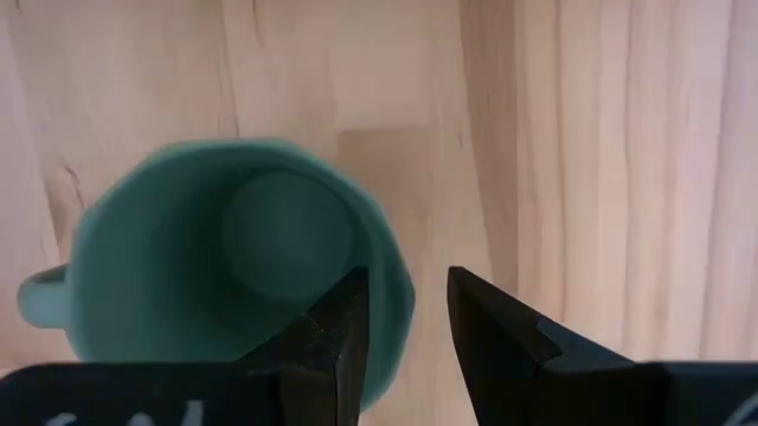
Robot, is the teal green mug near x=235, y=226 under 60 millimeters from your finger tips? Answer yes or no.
No
